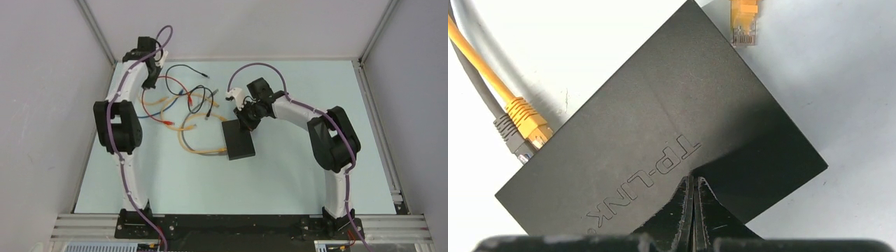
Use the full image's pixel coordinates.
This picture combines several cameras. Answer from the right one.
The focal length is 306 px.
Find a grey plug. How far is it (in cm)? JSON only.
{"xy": [508, 134], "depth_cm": 17.2}
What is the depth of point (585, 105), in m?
0.15
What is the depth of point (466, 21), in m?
0.18
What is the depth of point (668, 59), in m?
0.14
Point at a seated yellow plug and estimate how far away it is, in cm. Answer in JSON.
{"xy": [526, 123], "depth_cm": 16.8}
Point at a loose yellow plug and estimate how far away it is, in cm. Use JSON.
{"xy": [743, 8], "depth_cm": 14.3}
